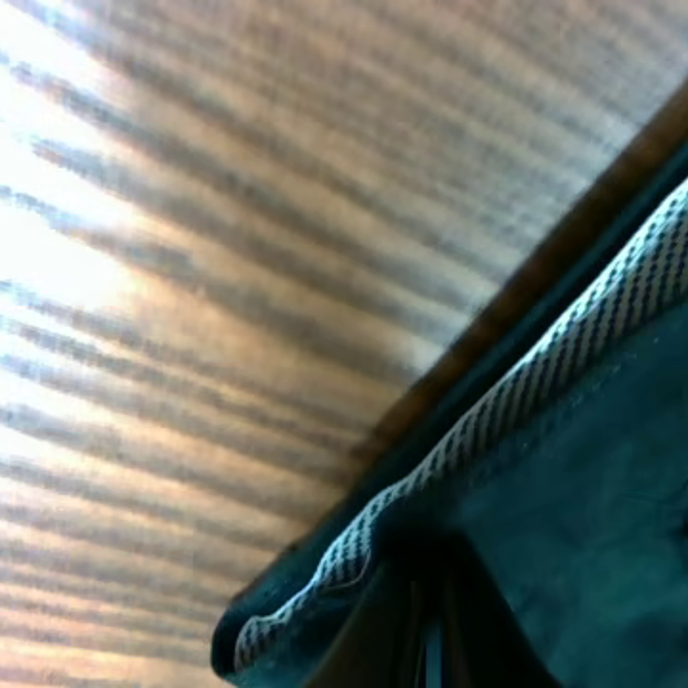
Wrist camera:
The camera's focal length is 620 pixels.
### Camera view: the pale inner waistband at <629, 304> left or right of the gripper? Answer in a sentence.
Pretty sure it's right.

### Up or down in the image to point at the pale inner waistband at <629, 304>? Answer in a sentence.
Camera frame says up.

